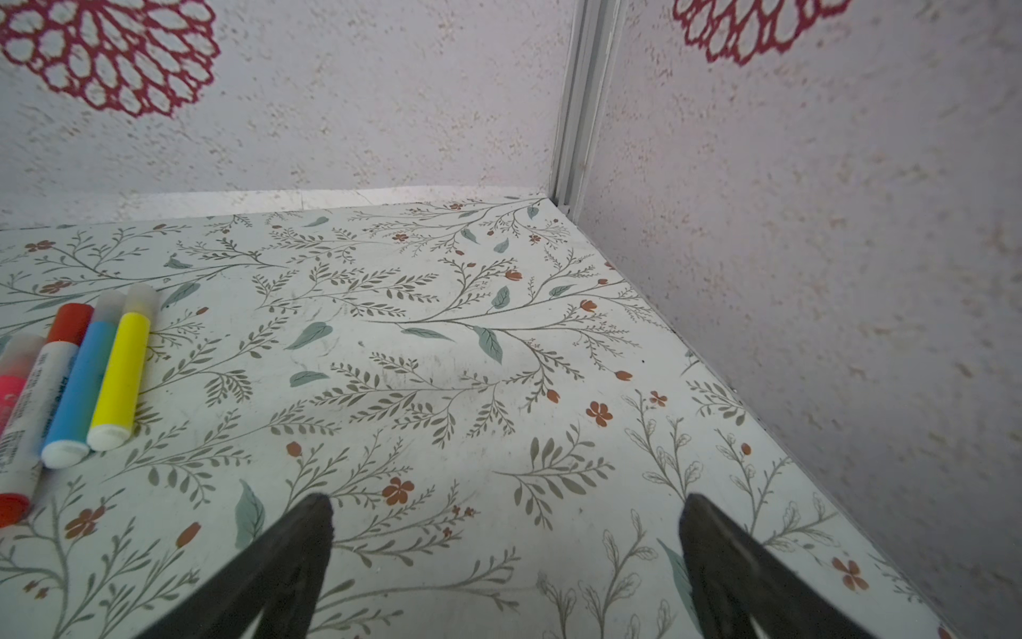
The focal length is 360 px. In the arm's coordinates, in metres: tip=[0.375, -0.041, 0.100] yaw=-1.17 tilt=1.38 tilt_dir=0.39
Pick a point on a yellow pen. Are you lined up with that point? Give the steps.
Yellow pen: at (120, 376)
Spot straight below the gripper: (492, 620)
Offset right in the image: about -0.218 m
Offset up in the image: about 0.100 m
Image right, in the arm's axes = (cos(yaw), sin(yaw)) = (cos(-1.17), sin(-1.17)) = (0.390, -0.921)
Image up, in the arm's axes = (-sin(yaw), cos(yaw)) = (0.921, 0.390)
Move = offset right * image right + offset up * image up = -0.218 * (0.390, -0.921) + 0.100 * (0.921, 0.390) = (0.007, 0.240) m
New position = tip + move = (0.375, -0.041) + (0.007, 0.240) = (0.382, 0.199) m
Distance to move = sqrt(0.007^2 + 0.240^2) = 0.240 m
Lined up (within 0.02 m)? 0.240 >= 0.02, so no
